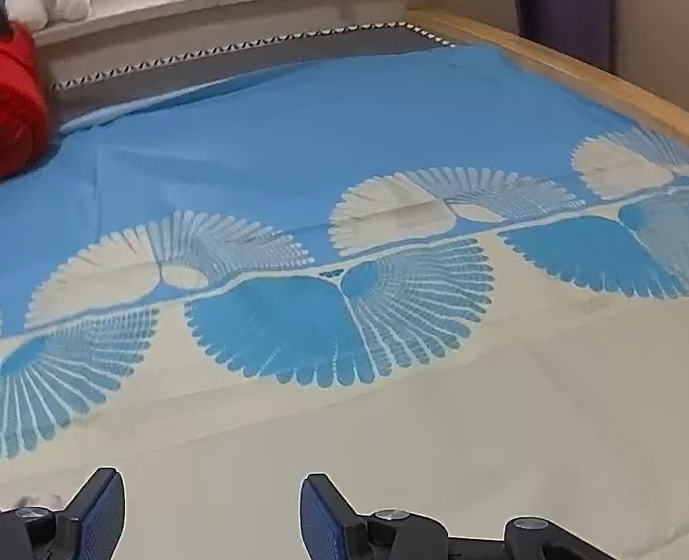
<question>How far back from the lens is pixel 111,163? A rough figure will do. Spell it out.</question>
<answer>thirty-two inches</answer>
<question>How far back from the lens is pixel 433,296? A rough figure will do. Spell it out.</question>
<answer>twenty inches</answer>
<question>How far back from the lens is pixel 155,74? A rough figure will do. Spell it out.</question>
<answer>forty-seven inches</answer>
<question>How far back from the lens is pixel 545,73? A rough figure will do. Spell it out.</question>
<answer>thirty-eight inches</answer>
